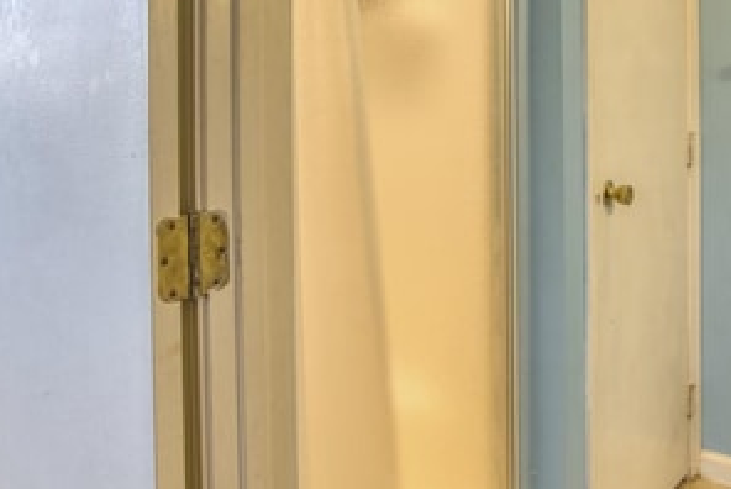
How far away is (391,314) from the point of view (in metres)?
1.48

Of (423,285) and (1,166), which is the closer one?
(1,166)

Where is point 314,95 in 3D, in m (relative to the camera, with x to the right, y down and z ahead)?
(-0.09, -0.28, 1.29)

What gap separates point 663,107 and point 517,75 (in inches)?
24.5

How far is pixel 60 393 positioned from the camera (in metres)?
0.94

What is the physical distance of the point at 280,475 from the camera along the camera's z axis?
922 mm

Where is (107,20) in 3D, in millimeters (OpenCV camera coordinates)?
(-274, -248, 797)

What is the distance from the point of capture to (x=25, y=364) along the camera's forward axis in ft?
3.26

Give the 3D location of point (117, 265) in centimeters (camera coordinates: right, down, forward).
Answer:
(-25, 1, 82)

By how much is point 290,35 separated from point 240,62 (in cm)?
8

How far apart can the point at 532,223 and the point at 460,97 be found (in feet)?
1.21

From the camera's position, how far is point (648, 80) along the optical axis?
6.09 ft

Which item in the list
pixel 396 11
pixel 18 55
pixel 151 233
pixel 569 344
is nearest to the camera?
pixel 151 233

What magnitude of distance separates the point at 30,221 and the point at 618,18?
1413 millimetres

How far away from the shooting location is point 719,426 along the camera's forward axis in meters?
2.23

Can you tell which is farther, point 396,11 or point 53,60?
point 396,11

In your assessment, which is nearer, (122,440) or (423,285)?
(122,440)

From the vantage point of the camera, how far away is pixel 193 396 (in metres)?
0.85

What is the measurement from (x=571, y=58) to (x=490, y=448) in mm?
950

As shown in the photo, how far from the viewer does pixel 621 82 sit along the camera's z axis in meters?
1.73

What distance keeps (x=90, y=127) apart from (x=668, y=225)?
5.61 ft

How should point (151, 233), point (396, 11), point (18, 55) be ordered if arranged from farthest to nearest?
point (396, 11) → point (18, 55) → point (151, 233)

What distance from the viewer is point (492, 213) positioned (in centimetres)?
164
